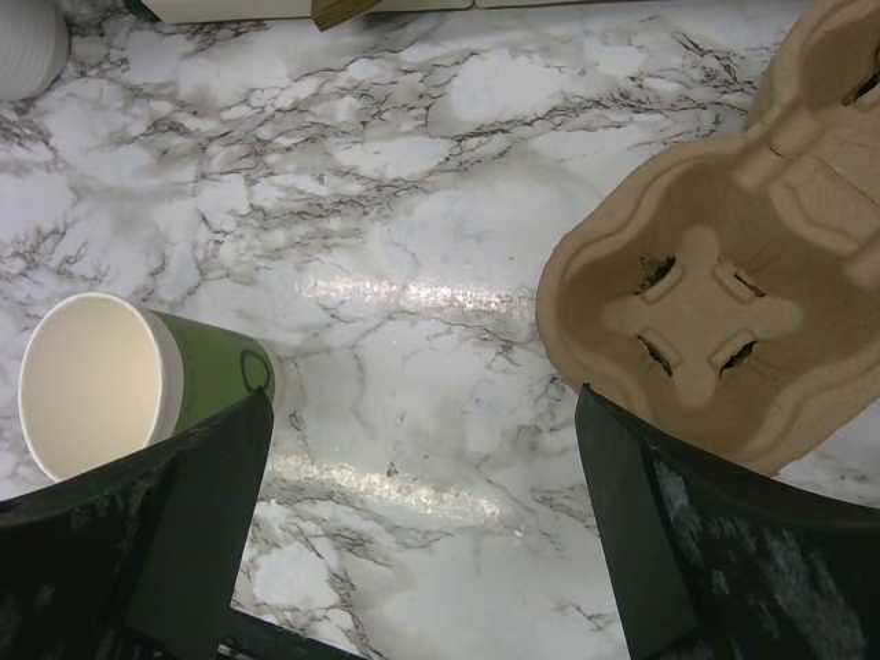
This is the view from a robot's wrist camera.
If motion from the brown cardboard cup carrier at <712, 296>'s position to the paper cup at <120, 377>'s position continued one more equal step, would it end up to the left or right of the paper cup at <120, 377>?
Left
If I tell you to grab whichever is farther right in the image, which do you take, the brown cardboard cup carrier at <712, 296> or the paper cup at <120, 377>?
The brown cardboard cup carrier
